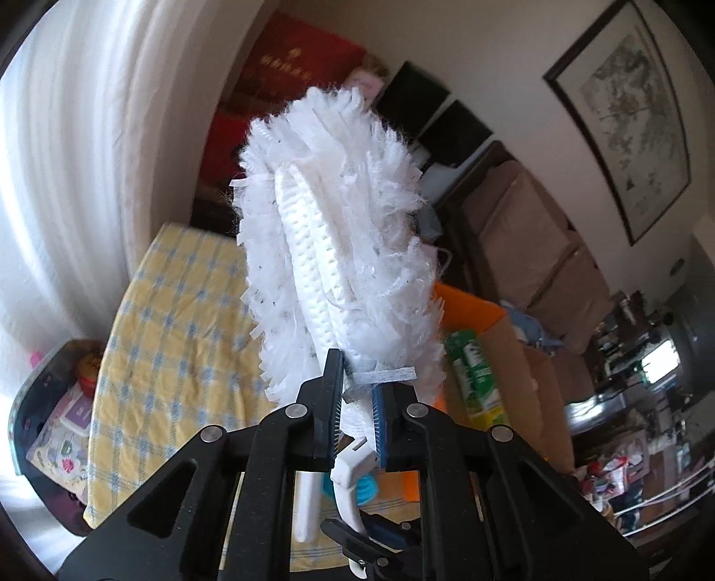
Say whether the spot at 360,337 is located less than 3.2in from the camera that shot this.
No
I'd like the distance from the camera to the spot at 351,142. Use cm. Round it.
12cm
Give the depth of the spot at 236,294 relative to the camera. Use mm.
295mm
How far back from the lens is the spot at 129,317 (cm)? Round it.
21cm
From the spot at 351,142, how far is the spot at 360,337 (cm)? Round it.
9cm
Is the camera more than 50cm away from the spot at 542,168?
Yes
